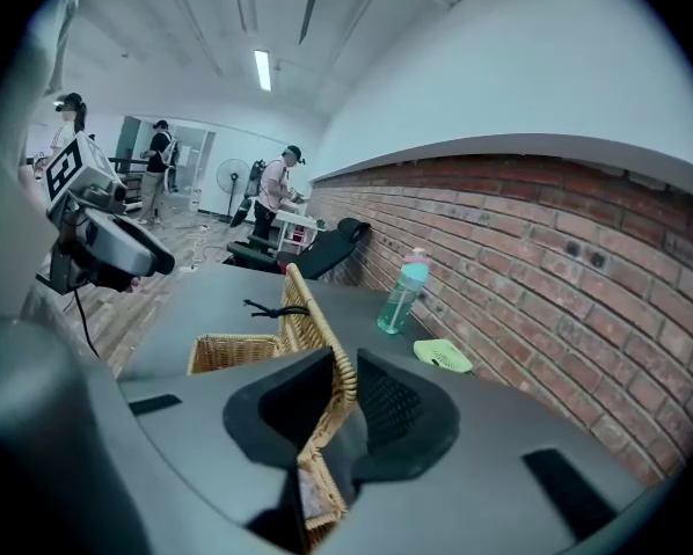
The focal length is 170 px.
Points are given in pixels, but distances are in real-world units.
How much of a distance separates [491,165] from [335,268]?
1370 mm

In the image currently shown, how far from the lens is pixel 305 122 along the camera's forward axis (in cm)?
323.1

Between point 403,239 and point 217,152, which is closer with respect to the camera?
point 403,239

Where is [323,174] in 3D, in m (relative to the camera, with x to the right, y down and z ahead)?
(-0.340, -1.524, 2.336)

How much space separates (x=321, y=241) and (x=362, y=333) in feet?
3.306

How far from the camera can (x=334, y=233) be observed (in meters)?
1.352

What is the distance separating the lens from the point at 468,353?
0.468 meters

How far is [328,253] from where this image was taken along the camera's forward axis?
1.122 m

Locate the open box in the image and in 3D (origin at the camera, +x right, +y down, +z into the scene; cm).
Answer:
[234,351], at (-17.5, 11.9, 24.0)

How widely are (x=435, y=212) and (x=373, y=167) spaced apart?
0.856m

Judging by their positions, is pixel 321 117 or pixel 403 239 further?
pixel 321 117

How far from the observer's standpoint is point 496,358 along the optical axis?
0.387 meters

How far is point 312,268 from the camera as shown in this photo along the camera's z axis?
1.095 meters

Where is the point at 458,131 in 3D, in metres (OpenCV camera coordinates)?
(0.388, -0.498, 0.425)

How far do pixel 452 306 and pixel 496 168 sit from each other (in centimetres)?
50.9

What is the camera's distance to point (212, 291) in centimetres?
42.4

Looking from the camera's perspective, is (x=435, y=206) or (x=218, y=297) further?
(x=435, y=206)

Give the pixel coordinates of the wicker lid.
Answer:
(315, 333)

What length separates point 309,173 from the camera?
12.587ft
